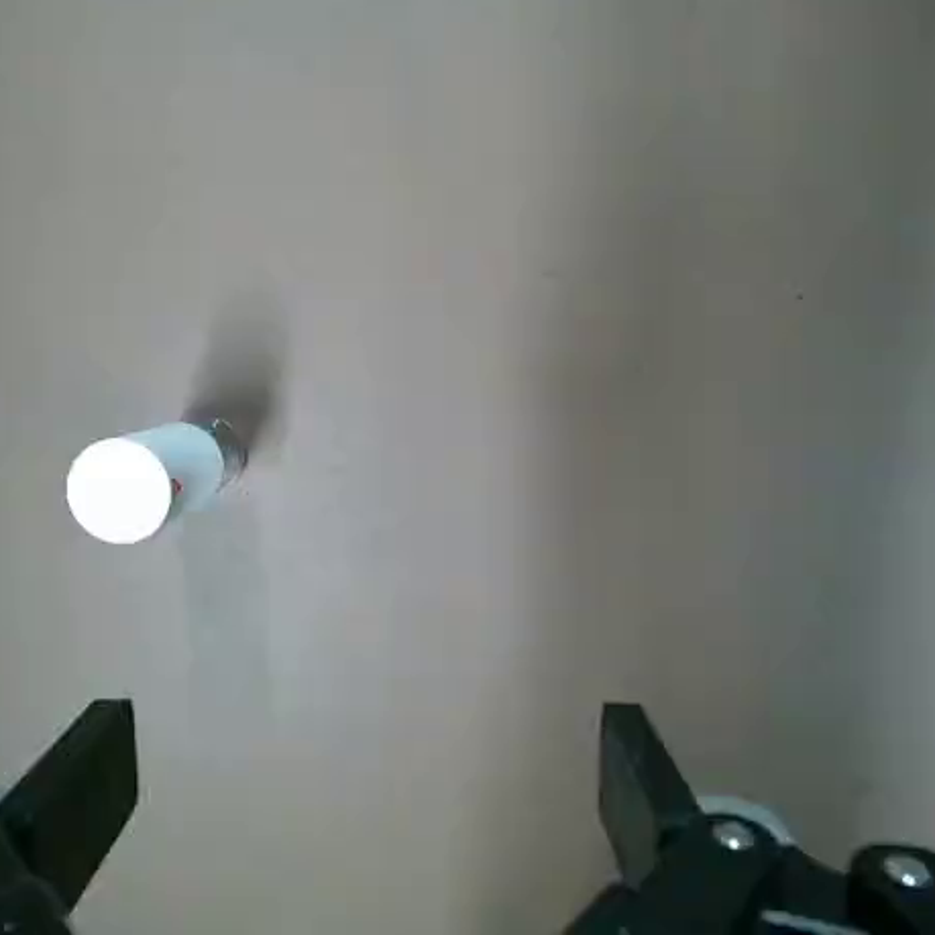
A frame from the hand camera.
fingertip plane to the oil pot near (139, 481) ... 286 mm
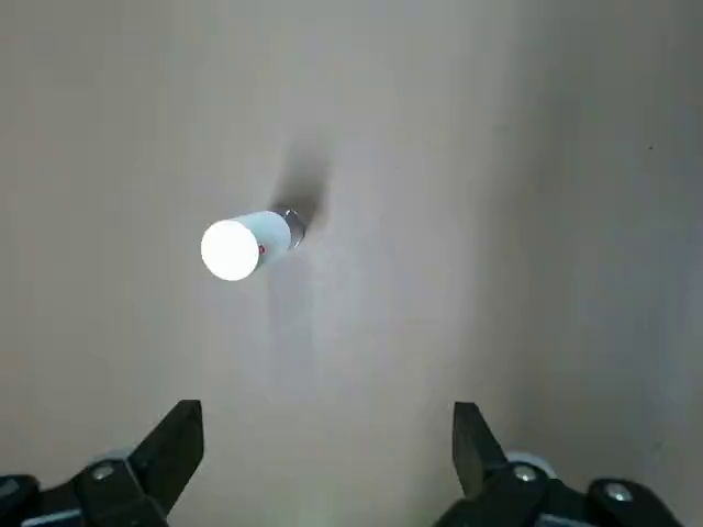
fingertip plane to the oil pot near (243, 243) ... 261 mm
